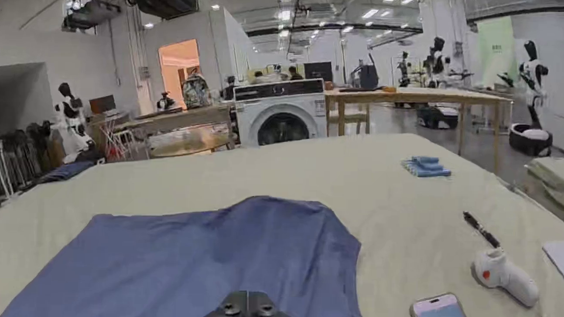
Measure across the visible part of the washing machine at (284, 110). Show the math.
Actual size ~ 58.5 cm
Edge pixels: (237, 117), (324, 105)
Apparent size = sqrt((324 - 237)**2 + (117 - 105)**2) = 88 px
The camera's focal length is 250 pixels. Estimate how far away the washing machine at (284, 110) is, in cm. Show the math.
Depth = focal length * actual size / apparent size = 250 * 58.5 / 88 = 166.2 cm
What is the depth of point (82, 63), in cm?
459.3
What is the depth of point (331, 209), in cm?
53.5
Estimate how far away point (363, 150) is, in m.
0.873
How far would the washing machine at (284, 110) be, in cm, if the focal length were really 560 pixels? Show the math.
Depth = focal length * actual size / apparent size = 560 * 58.5 / 88 = 372.3 cm
